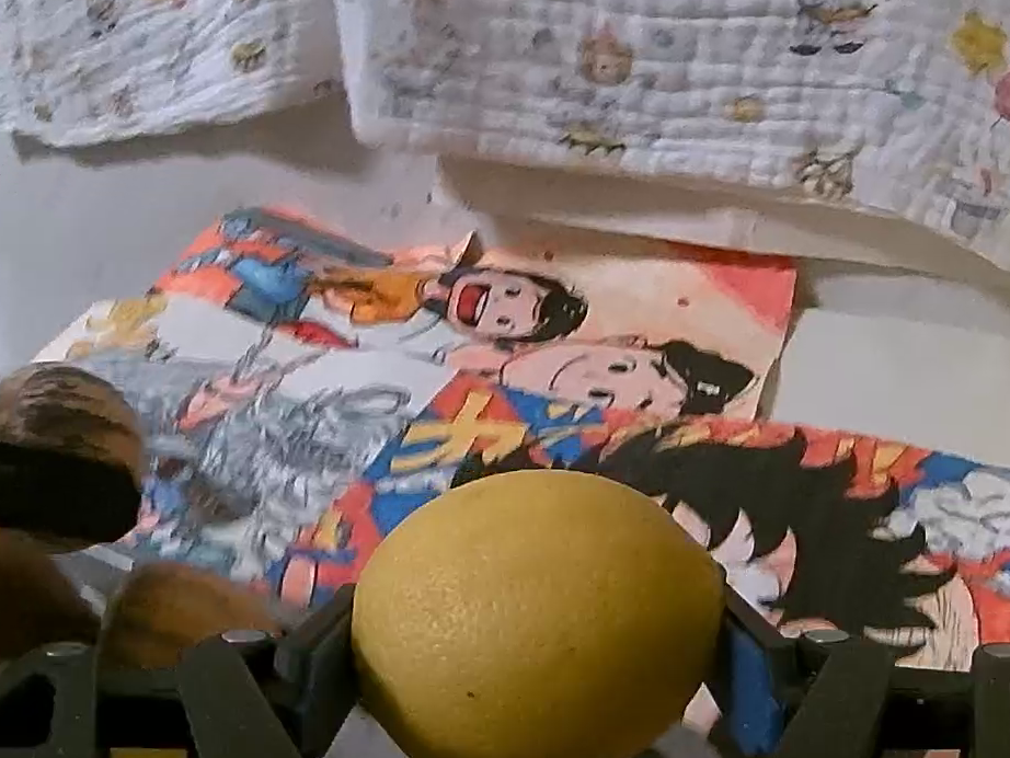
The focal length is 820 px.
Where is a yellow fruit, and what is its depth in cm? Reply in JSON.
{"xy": [536, 624], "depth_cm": 10.5}
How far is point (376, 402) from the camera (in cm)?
36.8
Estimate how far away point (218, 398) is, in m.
0.386
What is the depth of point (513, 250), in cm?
51.3
